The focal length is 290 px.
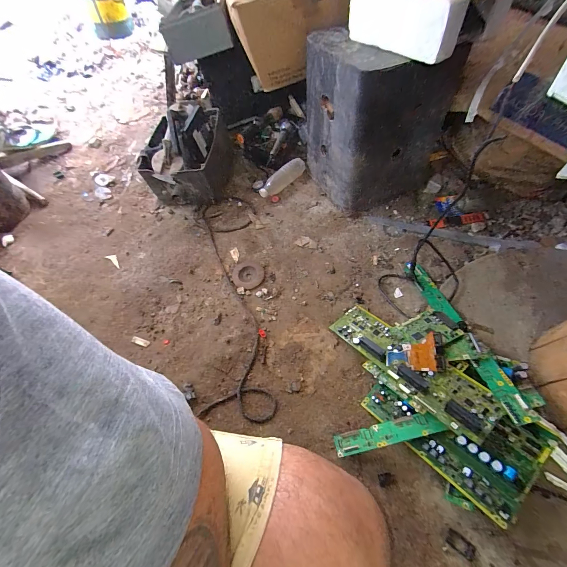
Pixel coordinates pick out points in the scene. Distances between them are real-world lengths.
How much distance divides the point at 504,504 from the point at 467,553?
116mm

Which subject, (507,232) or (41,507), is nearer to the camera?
(41,507)

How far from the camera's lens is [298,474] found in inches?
8.06

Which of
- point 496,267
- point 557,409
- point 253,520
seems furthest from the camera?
point 496,267

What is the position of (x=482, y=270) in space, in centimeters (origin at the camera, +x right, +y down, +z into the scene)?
(53.4, -3.6, 76.4)

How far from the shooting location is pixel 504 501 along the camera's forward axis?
0.49 m

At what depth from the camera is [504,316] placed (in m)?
0.70

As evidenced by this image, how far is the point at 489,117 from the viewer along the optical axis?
722 mm

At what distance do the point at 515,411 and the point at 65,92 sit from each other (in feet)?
6.57

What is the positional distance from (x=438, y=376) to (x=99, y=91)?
70.32 inches

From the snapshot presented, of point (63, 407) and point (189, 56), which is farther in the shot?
point (189, 56)

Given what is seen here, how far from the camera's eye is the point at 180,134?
0.86m

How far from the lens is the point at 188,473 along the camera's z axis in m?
0.15

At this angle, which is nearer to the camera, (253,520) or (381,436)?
(253,520)

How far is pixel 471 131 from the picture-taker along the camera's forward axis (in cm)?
88.0

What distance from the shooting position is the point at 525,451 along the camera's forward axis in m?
0.51

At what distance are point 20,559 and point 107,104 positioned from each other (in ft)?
5.41

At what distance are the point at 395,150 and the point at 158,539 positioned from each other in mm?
917

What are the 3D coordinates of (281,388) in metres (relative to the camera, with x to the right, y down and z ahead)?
(-0.004, 0.253, 0.690)

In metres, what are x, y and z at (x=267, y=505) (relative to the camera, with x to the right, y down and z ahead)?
(-0.011, 0.148, 0.190)

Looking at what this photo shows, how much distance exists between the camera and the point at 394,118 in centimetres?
71.0

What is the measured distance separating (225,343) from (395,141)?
2.330 ft

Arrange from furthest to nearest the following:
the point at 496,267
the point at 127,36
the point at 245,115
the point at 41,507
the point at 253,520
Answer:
the point at 127,36, the point at 245,115, the point at 496,267, the point at 253,520, the point at 41,507
